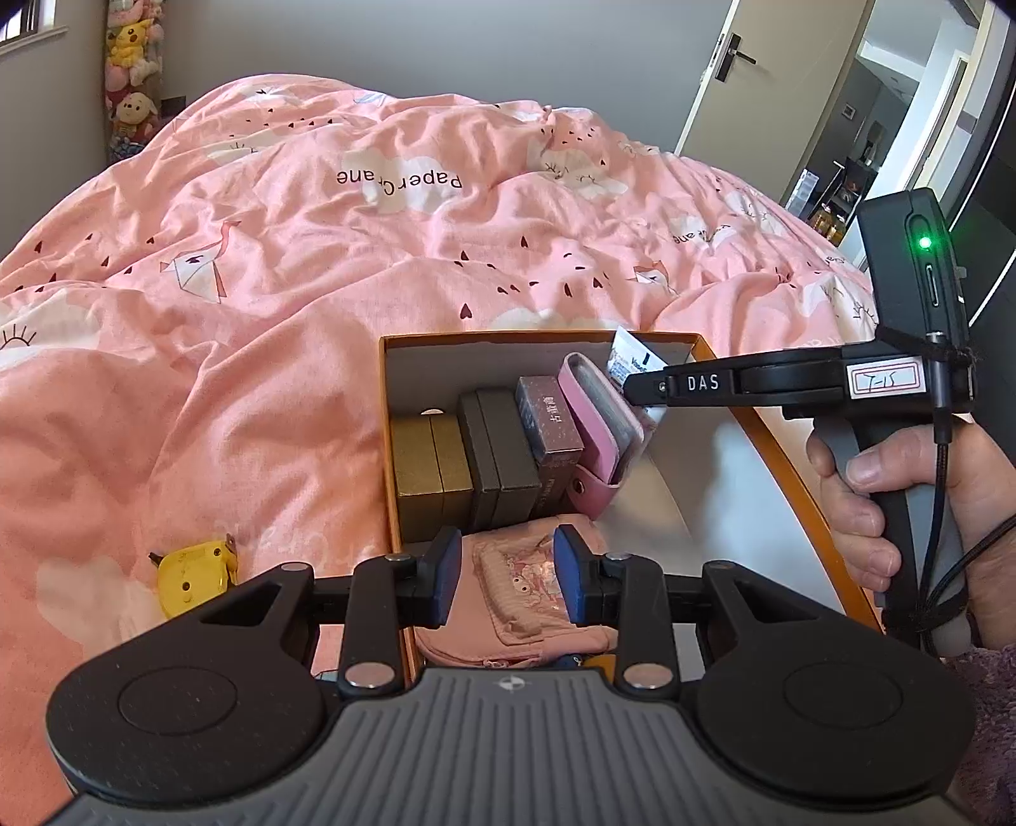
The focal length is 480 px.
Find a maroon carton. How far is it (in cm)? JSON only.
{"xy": [550, 420], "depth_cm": 26.0}
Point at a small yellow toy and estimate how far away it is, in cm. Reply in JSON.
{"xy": [191, 569], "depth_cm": 21.5}
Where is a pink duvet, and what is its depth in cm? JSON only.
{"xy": [318, 267], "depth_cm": 39.2}
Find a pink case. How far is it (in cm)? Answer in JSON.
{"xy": [601, 426], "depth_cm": 25.3}
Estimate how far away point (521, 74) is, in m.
1.530
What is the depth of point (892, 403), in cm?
12.3
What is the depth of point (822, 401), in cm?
14.7
